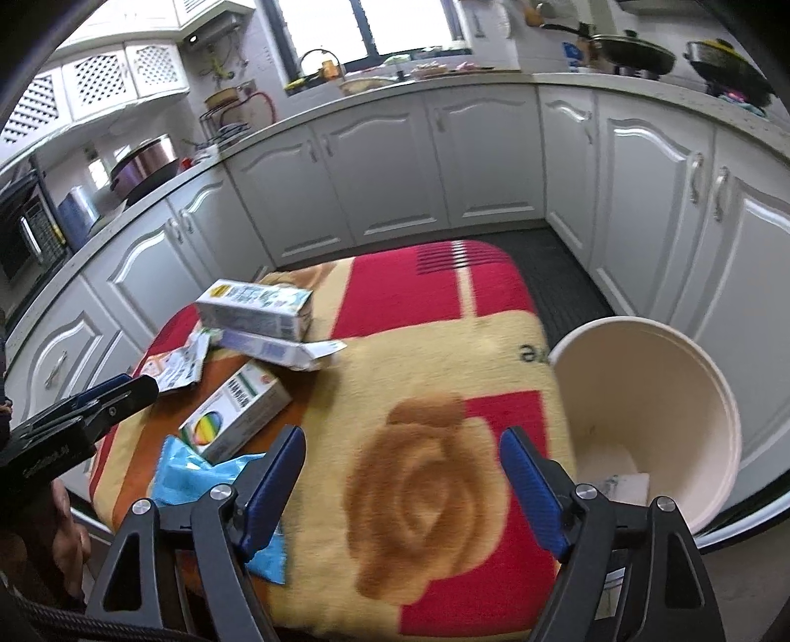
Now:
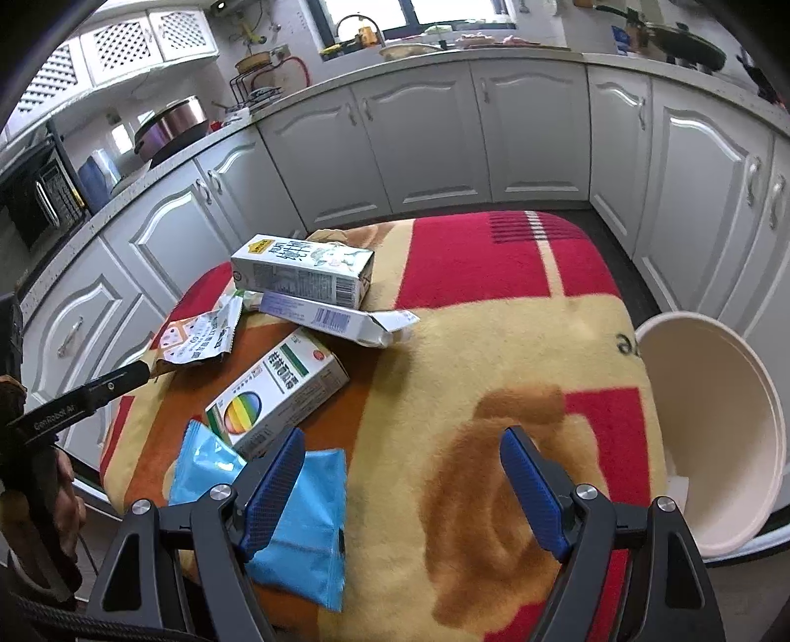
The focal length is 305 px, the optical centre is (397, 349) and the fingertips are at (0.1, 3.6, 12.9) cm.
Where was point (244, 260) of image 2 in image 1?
[206, 304]
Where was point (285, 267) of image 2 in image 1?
[239, 309]
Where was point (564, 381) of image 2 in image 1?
[466, 389]
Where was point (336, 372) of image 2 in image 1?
[280, 393]
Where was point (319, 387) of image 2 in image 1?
[267, 406]
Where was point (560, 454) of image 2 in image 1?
[460, 451]
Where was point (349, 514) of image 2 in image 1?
[290, 505]
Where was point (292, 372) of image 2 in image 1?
[245, 394]
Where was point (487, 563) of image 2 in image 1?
[397, 542]
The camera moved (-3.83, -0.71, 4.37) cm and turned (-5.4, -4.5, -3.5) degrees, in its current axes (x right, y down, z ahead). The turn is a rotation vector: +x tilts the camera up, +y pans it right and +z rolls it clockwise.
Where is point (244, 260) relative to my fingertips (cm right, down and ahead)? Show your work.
In image 1: (206, 304)
Lens distortion: too large to triangulate
Estimated depth ≈ 22.5 cm
Right of the camera ≈ -12.9 cm
Down from the camera ≈ -7.5 cm
Offset = (right, down, depth) - fingertips = (-12.9, -7.5, 22.5) - (0.1, 3.6, 12.9) = (-13.0, -11.1, 9.6) cm
Between the fingers? no
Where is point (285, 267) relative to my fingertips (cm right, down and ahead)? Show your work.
In image 1: (239, 309)
Lens distortion: too large to triangulate
Estimated depth ≈ 22.3 cm
Right of the camera ≈ -8.9 cm
Down from the camera ≈ -6.5 cm
Offset = (right, down, depth) - fingertips = (-8.9, -6.5, 22.3) - (0.1, 3.6, 12.9) = (-9.0, -10.1, 9.4) cm
Between the fingers? no
